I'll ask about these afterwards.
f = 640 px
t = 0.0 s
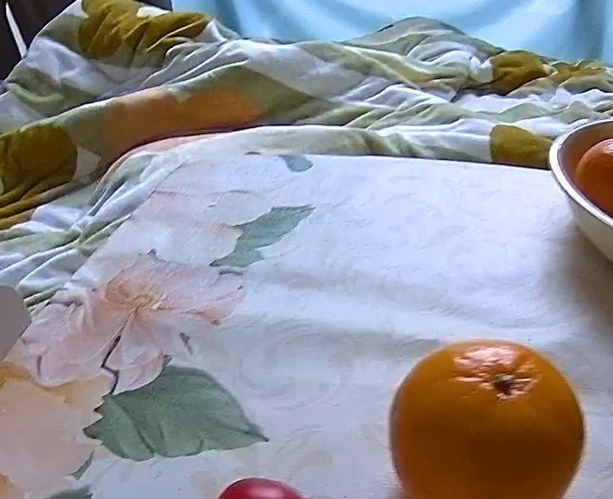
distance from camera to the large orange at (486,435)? Looks like 15.4 centimeters.
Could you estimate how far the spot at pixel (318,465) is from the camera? It's roughly 20.1 centimeters from the lens.
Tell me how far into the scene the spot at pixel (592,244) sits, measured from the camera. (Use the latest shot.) It's 30.3 centimeters away.
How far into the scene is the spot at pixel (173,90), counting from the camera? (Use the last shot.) Its depth is about 92.7 centimeters.
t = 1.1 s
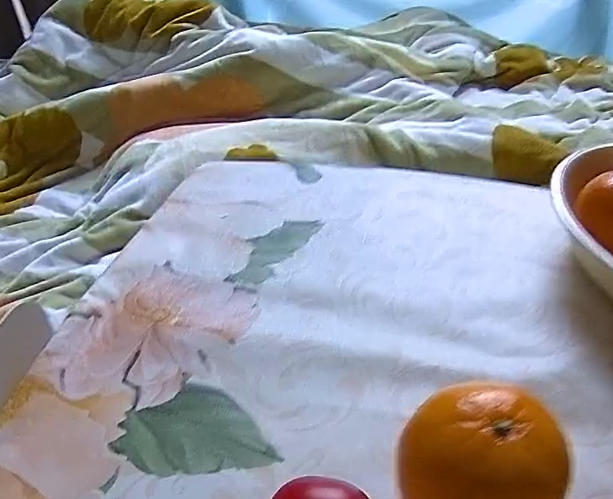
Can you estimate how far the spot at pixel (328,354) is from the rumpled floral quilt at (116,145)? Close to 75.2 centimeters.
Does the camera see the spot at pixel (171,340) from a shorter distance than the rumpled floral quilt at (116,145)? Yes.
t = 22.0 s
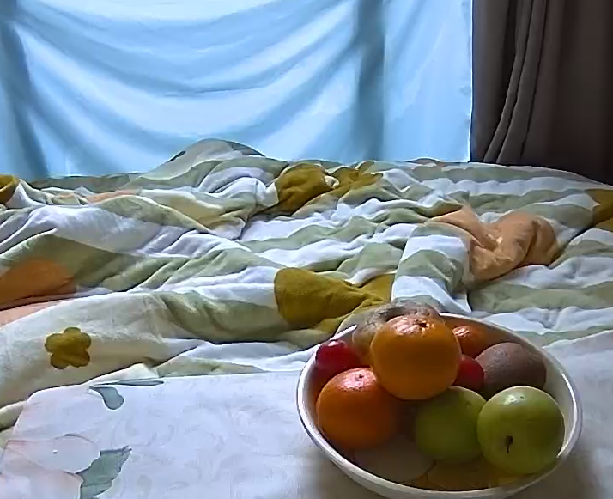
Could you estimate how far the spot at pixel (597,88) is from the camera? Approximately 146.6 centimeters.
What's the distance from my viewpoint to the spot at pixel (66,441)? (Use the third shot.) It's about 44.5 centimeters away.
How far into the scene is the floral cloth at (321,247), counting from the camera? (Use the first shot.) It's about 31.8 centimeters away.
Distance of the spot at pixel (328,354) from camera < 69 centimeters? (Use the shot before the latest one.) Yes.
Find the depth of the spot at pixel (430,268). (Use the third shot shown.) Maybe 92.3 centimeters.
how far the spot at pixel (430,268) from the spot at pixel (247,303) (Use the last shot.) 26.8 centimeters or so.
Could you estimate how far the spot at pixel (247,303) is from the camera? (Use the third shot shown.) The spot at pixel (247,303) sits about 88.9 centimeters away.
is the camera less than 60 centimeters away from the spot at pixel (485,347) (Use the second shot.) Yes.
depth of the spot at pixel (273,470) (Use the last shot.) Maybe 41.1 centimeters.
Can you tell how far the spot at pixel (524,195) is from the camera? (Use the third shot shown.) It's about 128.6 centimeters away.
